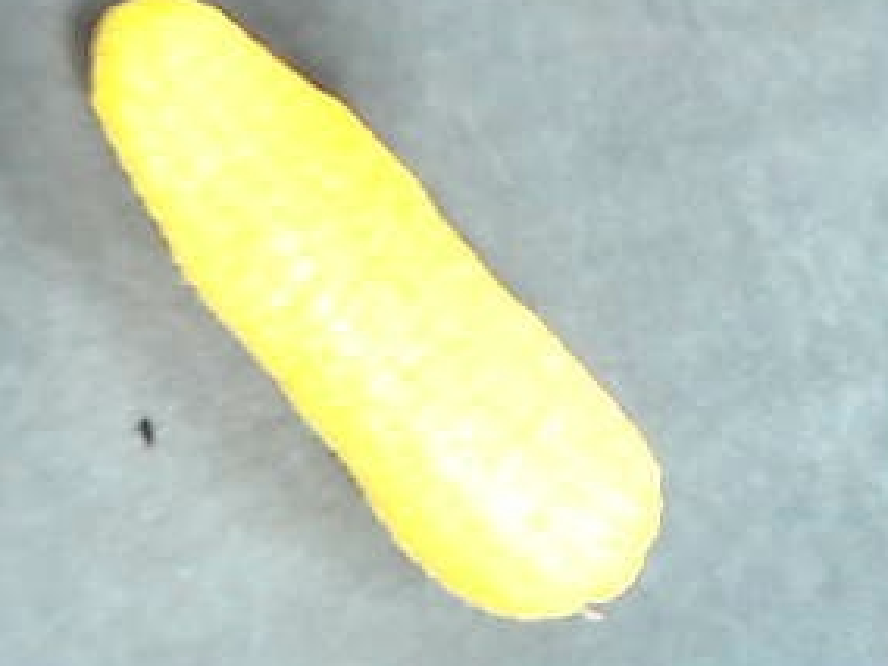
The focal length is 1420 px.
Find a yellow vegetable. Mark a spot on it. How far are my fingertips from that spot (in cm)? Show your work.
Where the fingertips would meet: at (445, 420), depth ≈ 13.3 cm
Yellow vegetable: at (501, 467), depth ≈ 23.2 cm
Ahead = object depth − fingertip depth = 23.2 − 13.3 = 9.9 cm
Right of the fingertips ≈ 0.9 cm
Down from the fingertips ≈ 2.8 cm
Total distance = √(ahead² + right² + down²) = √(9.9² + 0.9² + 2.8²) = 10.3 cm
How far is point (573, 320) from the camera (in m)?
0.29
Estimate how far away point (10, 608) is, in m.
0.23
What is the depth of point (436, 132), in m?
0.28
